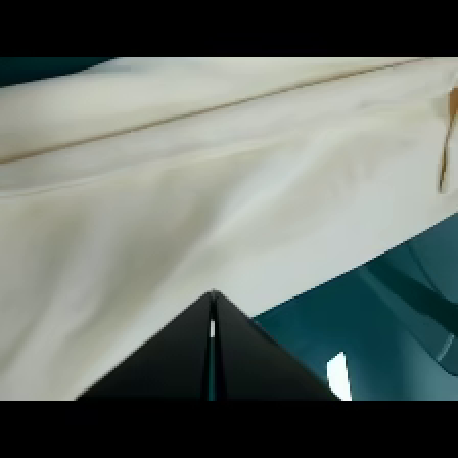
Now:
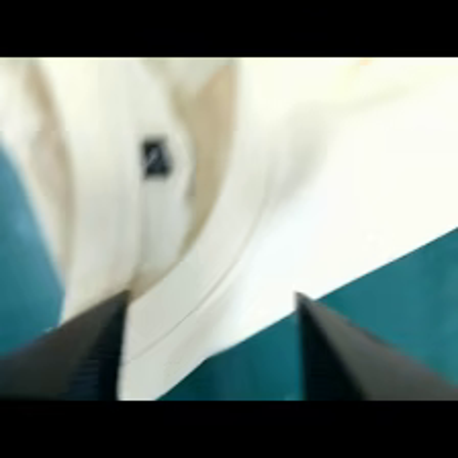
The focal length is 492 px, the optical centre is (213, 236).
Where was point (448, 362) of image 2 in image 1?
out of view
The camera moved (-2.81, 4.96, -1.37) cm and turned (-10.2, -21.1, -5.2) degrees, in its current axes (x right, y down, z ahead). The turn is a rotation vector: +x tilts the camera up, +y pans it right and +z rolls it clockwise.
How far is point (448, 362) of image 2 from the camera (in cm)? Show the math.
Same point in image 1: out of view, so can't triangulate
Depth ≈ 36.6 cm
